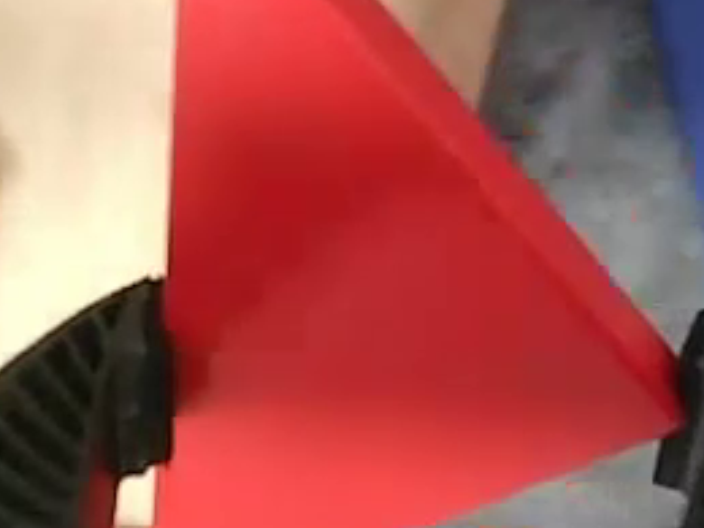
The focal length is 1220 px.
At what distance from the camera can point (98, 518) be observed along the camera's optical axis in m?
0.102

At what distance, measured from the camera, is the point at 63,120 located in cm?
16.3

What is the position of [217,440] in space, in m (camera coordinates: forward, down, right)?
(0.123, 0.017, -0.013)

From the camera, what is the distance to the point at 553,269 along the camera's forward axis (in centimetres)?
10.0

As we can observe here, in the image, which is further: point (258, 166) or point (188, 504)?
point (188, 504)

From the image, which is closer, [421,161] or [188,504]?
[421,161]

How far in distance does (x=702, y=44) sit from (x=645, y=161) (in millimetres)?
19

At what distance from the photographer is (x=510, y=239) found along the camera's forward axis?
3.90 inches

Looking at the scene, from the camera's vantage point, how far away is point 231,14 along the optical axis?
0.297 ft

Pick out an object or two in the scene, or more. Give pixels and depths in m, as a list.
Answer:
- red triangle (347,326): 0.109 m

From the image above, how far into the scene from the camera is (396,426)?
4.55 inches

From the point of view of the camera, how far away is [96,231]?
16.9 centimetres

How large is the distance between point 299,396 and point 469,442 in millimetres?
16

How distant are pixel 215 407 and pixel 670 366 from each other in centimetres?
4.3

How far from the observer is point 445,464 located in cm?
11.7

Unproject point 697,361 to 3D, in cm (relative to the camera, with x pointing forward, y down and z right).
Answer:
(11.2, 0.9, 3.1)

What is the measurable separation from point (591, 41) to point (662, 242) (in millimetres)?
30
